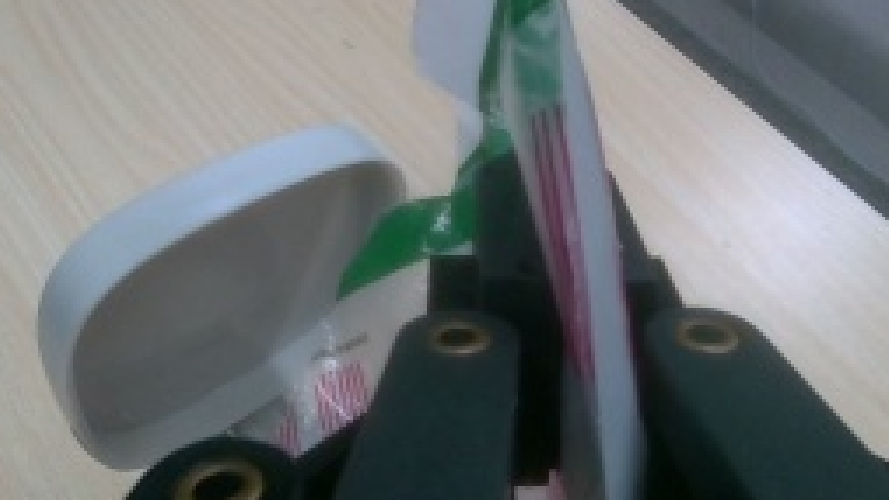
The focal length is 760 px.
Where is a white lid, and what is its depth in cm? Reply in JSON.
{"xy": [190, 291], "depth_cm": 13.5}
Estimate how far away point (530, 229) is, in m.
0.089
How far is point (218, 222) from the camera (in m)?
0.122
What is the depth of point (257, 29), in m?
0.419
